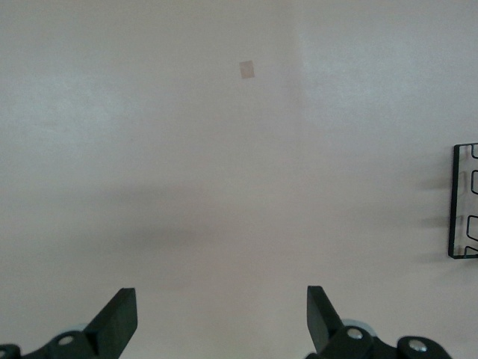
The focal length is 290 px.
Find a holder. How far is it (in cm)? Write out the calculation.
Position in the image: (463, 203)
Edges: (463, 143), (463, 258)
Size in the image = 258 − 143 = 115 px
True size ≈ 22.8 cm
Distance from the camera = focal length × true size / size in the image = 290 × 22.8 / 115 = 57.5 cm
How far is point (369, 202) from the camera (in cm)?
56.3
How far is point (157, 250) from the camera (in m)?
0.589
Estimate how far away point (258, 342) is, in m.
0.620
